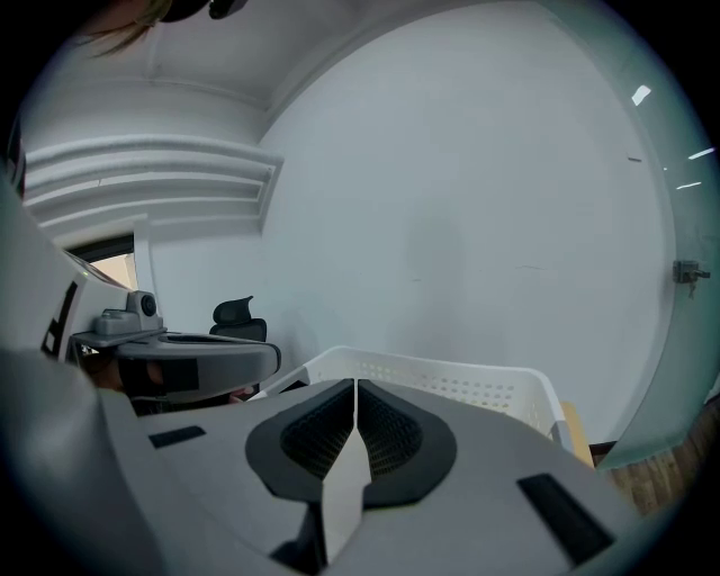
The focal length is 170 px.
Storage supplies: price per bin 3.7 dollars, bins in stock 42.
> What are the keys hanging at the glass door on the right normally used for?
Keys are normally used to lock and unlock things such as doors.
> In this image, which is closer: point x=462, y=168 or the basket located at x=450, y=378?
The basket located at x=450, y=378
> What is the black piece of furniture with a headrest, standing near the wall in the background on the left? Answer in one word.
Chair
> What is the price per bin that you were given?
The price per bin is 3.7 dollars.
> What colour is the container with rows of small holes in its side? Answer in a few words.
It is white.
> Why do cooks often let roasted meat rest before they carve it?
Resting helps the meat hold on to its juices, so less runs out when it is cut.
